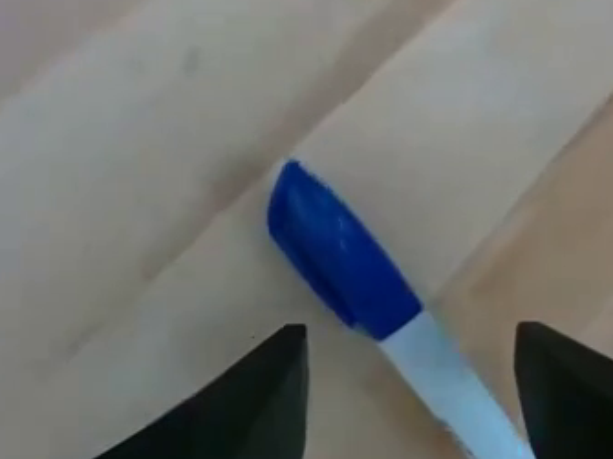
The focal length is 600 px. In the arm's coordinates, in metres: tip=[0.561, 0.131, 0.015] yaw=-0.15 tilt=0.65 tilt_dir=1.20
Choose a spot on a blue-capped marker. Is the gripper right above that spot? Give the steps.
Blue-capped marker: at (399, 350)
Going straight down, the gripper lands at: (413, 361)
Offset right in the picture ≈ -0.003 m
Offset up in the picture ≈ 0.003 m
Picture right, in the arm's axes = (cos(yaw), sin(yaw)) = (cos(-0.15), sin(-0.15)) = (0.989, -0.149)
Picture up, in the arm's axes = (-sin(yaw), cos(yaw)) = (0.149, 0.989)
Move = offset right × picture right + offset up × picture up = -0.003 × (0.989, -0.149) + 0.003 × (0.149, 0.989) = (-0.003, 0.003) m
New position = tip + move = (0.561, 0.131) + (-0.003, 0.003) = (0.558, 0.134) m
Length of the move = √((-0.003)² + 0.003²) = 0.004 m
Lined up (within 0.02 m)? 0.004 < 0.02, so yes
